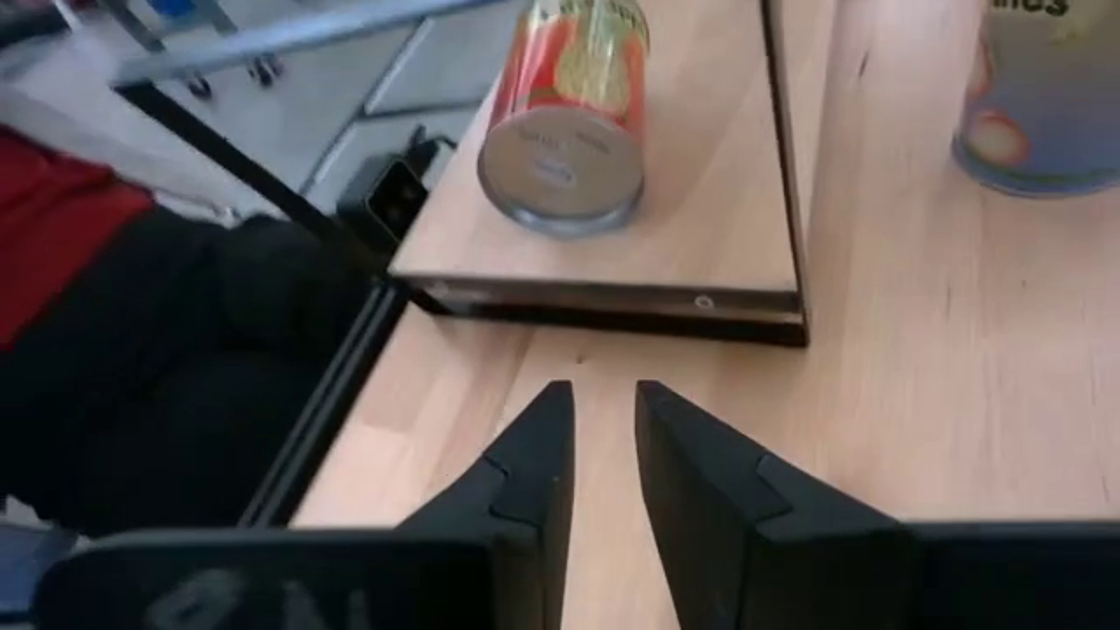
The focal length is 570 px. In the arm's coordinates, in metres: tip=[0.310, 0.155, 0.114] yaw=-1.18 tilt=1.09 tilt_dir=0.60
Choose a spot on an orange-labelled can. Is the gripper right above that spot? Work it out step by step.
Orange-labelled can: pixel (562, 175)
Where the gripper would land: (718, 581)
Gap right in the picture ≈ -0.028 m
Gap up in the picture ≈ 0.148 m
Picture right, in the arm's axes = (cos(yaw), sin(yaw)) = (cos(-1.18), sin(-1.18)) = (0.381, -0.925)
Picture up, in the arm's axes = (-sin(yaw), cos(yaw)) = (0.925, 0.381)
Move = gap right * picture right + gap up * picture up = -0.028 * (0.381, -0.925) + 0.148 * (0.925, 0.381) = (0.126, 0.082) m
Goal = tip + move = (0.310, 0.155) + (0.126, 0.082) = (0.436, 0.237) m
Distance to move = sqrt(0.126^2 + 0.082^2) = 0.150 m
Lined up (within 0.02 m)? 0.150 >= 0.02, so no
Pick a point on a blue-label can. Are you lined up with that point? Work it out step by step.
Blue-label can: pixel (1036, 142)
Where the gripper would land: (718, 581)
Gap right in the picture ≈ 0.153 m
Gap up in the picture ≈ 0.138 m
Picture right, in the arm's axes = (cos(yaw), sin(yaw)) = (cos(-1.18), sin(-1.18)) = (0.381, -0.925)
Picture up, in the arm's axes = (-sin(yaw), cos(yaw)) = (0.925, 0.381)
Move = gap right * picture right + gap up * picture up = 0.153 * (0.381, -0.925) + 0.138 * (0.925, 0.381) = (0.186, -0.089) m
Goal = tip + move = (0.310, 0.155) + (0.186, -0.089) = (0.496, 0.066) m
Distance to move = sqrt(0.186^2 + (-0.089)^2) = 0.206 m
Lined up (within 0.02 m)? 0.206 >= 0.02, so no
